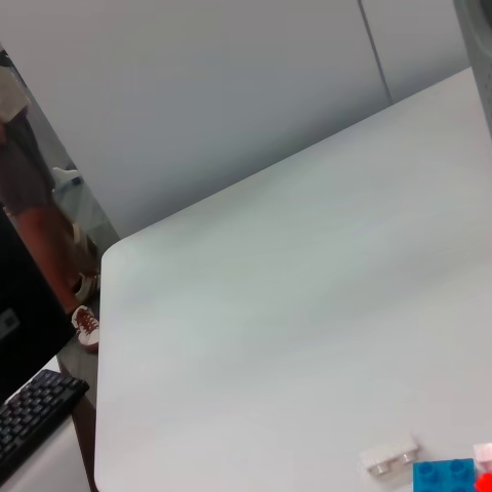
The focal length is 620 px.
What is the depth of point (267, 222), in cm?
64.7
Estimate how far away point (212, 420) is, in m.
0.44
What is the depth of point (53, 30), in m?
0.69
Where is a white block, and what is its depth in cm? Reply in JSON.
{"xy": [400, 451], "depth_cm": 35.0}
